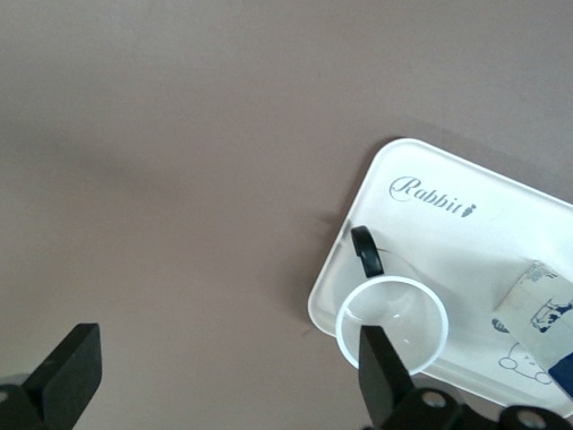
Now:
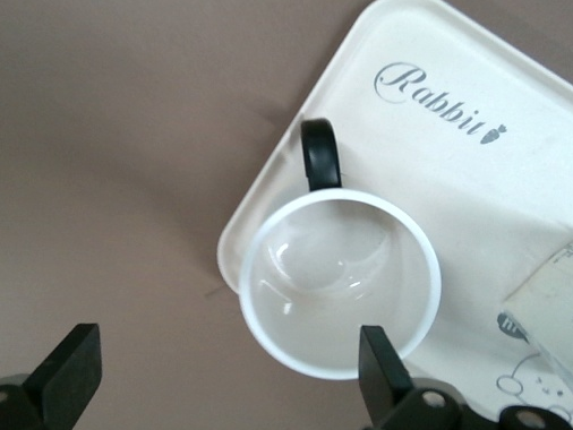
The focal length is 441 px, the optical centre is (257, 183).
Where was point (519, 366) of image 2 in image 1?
[511, 350]
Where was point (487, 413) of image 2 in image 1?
[496, 383]
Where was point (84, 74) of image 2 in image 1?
[207, 210]
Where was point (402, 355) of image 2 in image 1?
[433, 359]
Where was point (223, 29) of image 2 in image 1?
[291, 172]
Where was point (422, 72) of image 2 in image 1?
[418, 181]
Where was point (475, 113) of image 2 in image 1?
[455, 200]
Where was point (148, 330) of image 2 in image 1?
[268, 363]
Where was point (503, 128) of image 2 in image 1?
[474, 206]
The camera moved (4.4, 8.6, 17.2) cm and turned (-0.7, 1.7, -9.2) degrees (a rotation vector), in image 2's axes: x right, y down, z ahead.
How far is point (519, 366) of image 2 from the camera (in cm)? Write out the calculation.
In image 1: (511, 350)
Lens distortion: small
Without the rotation = (511, 350) rotated by (0.7, -1.7, 9.2) degrees = (464, 378)
Disparity in x = 464 - 519 = -55 px
Pixels from centre = 464 - 257 = 207 px
Depth = (focal length * move right - pixels from centre * move ahead) / disparity = (441 * 4.4 - 207 * 17.2) / (-55) = (1940.4 - 3560.4) / (-55) = -1620 / (-55) = 29.5 cm
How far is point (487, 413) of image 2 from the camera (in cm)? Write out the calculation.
In image 1: (496, 383)
Lens distortion: small
Without the rotation = (496, 383) rotated by (0.7, -1.7, 9.2) degrees = (444, 408)
Disparity in x = 444 - 487 = -43 px
Pixels from centre = 444 - 257 = 187 px
Depth = (focal length * move right - pixels from centre * move ahead) / disparity = (441 * 4.4 - 187 * 17.2) / (-43) = (1940.4 - 3216.4) / (-43) = -1276 / (-43) = 29.7 cm
